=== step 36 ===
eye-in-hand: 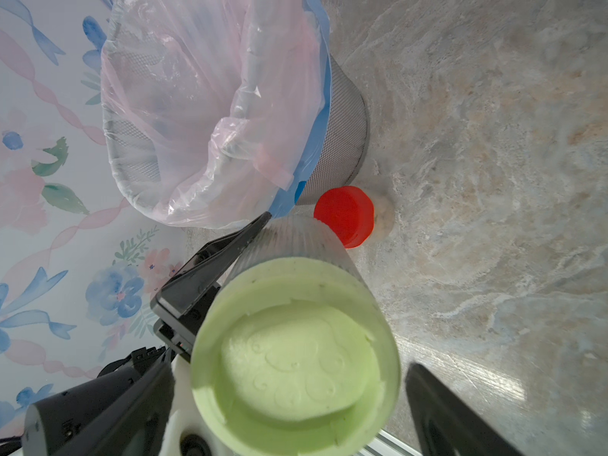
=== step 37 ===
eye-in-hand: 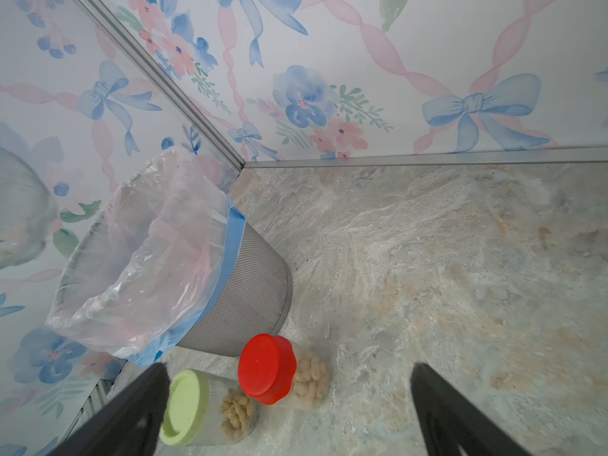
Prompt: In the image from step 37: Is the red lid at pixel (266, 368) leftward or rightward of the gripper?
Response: Left

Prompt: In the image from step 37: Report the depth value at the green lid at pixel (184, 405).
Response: About 33.1 cm

